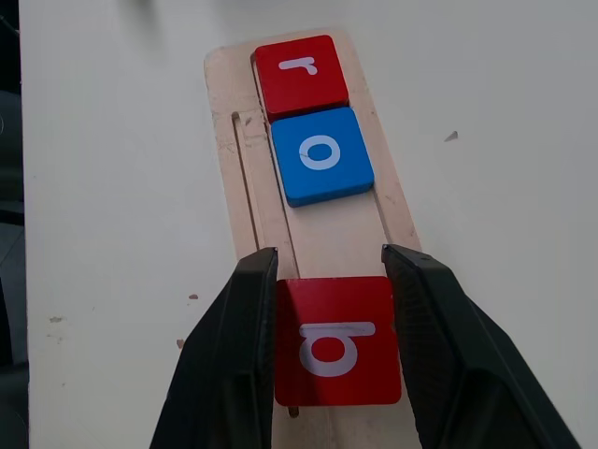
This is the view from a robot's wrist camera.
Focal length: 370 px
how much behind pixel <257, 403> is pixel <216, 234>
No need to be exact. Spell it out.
eight centimetres
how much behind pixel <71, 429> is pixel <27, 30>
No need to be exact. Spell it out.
four centimetres
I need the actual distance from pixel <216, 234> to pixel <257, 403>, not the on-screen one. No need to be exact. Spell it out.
eight centimetres
